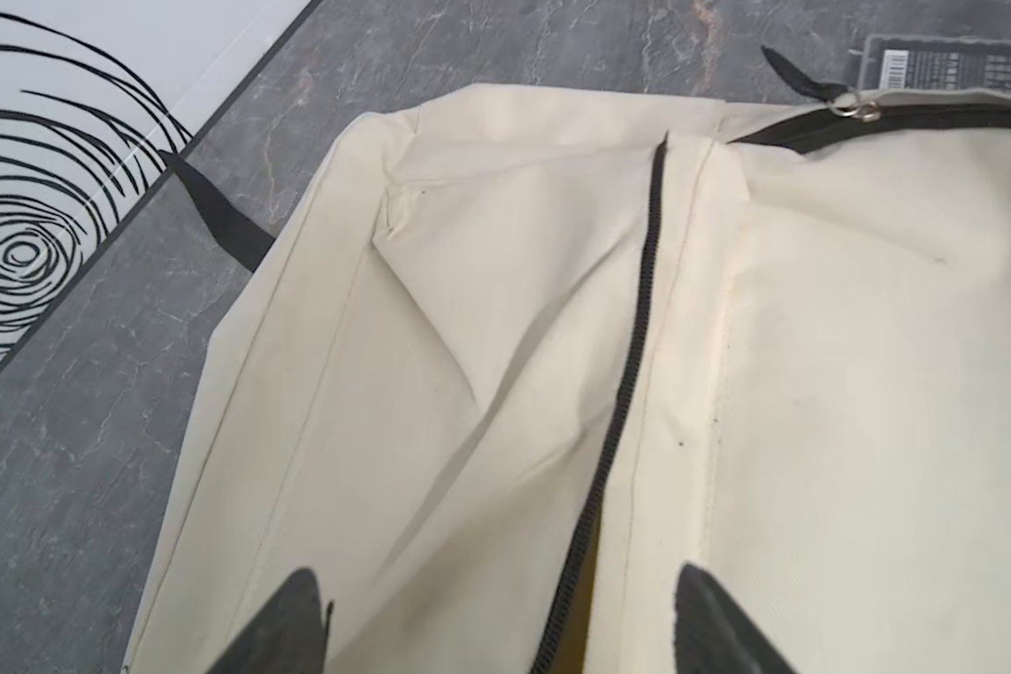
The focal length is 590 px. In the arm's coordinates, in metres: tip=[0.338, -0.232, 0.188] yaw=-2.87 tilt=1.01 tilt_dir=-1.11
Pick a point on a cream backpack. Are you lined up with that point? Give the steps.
Cream backpack: at (757, 440)
Going straight down, the gripper lands at: (599, 599)
Error right in the picture ≈ 0.057 m
Error up in the picture ≈ 0.047 m
Picture right, in the arm's axes = (cos(yaw), sin(yaw)) = (cos(-2.87), sin(-2.87)) = (-0.963, -0.268)
Picture up, in the arm's axes = (-sin(yaw), cos(yaw)) = (0.268, -0.963)
Move = error right * picture right + error up * picture up = 0.057 * (-0.963, -0.268) + 0.047 * (0.268, -0.963) = (-0.042, -0.061) m
Target = tip + move = (0.338, -0.232) + (-0.042, -0.061) = (0.296, -0.293) m
Length of the move = sqrt((-0.042)^2 + (-0.061)^2) = 0.074 m
Lined up (within 0.02 m)? 0.074 >= 0.02, so no
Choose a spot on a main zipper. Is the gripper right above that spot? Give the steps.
Main zipper: at (580, 543)
Going straight down, the gripper lands at: (599, 599)
Error right in the picture ≈ -0.004 m
Error up in the picture ≈ 0.015 m
Picture right, in the arm's axes = (cos(yaw), sin(yaw)) = (cos(-2.87), sin(-2.87)) = (-0.963, -0.268)
Picture up, in the arm's axes = (-sin(yaw), cos(yaw)) = (0.268, -0.963)
Move = error right * picture right + error up * picture up = -0.004 * (-0.963, -0.268) + 0.015 * (0.268, -0.963) = (0.008, -0.013) m
Target = tip + move = (0.338, -0.232) + (0.008, -0.013) = (0.346, -0.245) m
Length of the move = sqrt(0.008^2 + (-0.013)^2) = 0.015 m
Lined up (within 0.02 m)? 0.015 < 0.02, so yes
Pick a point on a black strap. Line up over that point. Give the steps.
Black strap: at (244, 241)
Going straight down, the gripper lands at: (599, 599)
Error right in the picture ≈ -0.237 m
Error up in the picture ≈ 0.202 m
Picture right, in the arm's axes = (cos(yaw), sin(yaw)) = (cos(-2.87), sin(-2.87)) = (-0.963, -0.268)
Picture up, in the arm's axes = (-sin(yaw), cos(yaw)) = (0.268, -0.963)
Move = error right * picture right + error up * picture up = -0.237 * (-0.963, -0.268) + 0.202 * (0.268, -0.963) = (0.282, -0.131) m
Target = tip + move = (0.338, -0.232) + (0.282, -0.131) = (0.620, -0.363) m
Length of the move = sqrt(0.282^2 + (-0.131)^2) = 0.311 m
Lined up before the move (within 0.02 m)? 0.311 >= 0.02, so no
